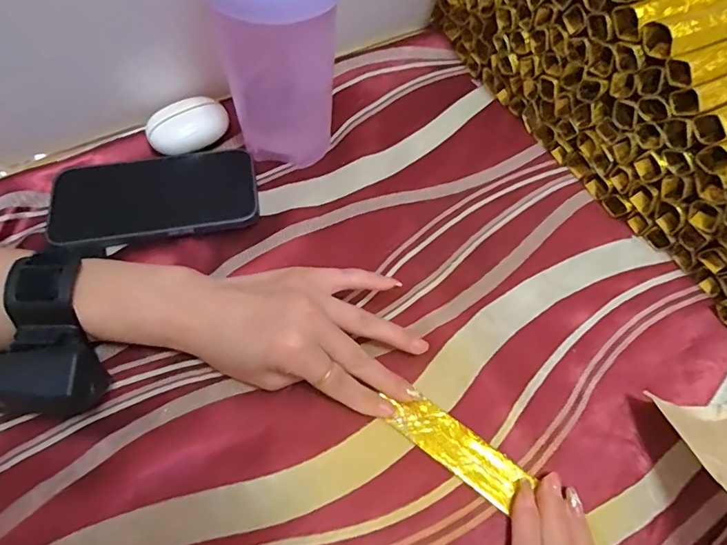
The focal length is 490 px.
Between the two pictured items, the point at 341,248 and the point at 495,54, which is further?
the point at 495,54

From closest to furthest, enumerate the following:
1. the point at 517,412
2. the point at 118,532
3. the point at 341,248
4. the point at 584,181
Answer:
the point at 118,532
the point at 517,412
the point at 341,248
the point at 584,181

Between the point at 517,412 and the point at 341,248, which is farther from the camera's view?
the point at 341,248

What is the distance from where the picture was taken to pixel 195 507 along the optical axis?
0.269 metres

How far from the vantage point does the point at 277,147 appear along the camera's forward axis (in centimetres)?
39.1

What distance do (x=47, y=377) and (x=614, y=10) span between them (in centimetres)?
41.6

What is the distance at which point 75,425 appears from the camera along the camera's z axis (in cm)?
28.6

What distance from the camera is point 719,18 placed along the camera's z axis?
0.312 metres

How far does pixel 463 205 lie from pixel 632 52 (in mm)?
152

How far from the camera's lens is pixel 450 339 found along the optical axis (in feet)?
1.071

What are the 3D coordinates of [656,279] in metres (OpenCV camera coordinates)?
(0.217, 0.005, 0.361)

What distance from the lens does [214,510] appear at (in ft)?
0.883

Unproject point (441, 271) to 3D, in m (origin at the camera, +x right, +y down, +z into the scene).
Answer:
(0.057, -0.001, 0.356)

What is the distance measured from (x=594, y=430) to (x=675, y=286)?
136mm

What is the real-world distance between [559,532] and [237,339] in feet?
0.673

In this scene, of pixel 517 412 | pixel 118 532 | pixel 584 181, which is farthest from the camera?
pixel 584 181

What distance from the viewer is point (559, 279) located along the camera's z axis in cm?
35.7

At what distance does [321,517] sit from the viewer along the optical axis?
0.894 feet

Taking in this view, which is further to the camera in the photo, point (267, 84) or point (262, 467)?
point (267, 84)

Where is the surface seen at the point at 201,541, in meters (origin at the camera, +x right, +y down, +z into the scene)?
(-0.087, 0.144, 0.261)

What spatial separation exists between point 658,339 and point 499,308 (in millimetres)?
111

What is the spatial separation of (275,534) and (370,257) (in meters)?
0.185

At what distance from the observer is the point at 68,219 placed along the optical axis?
360mm
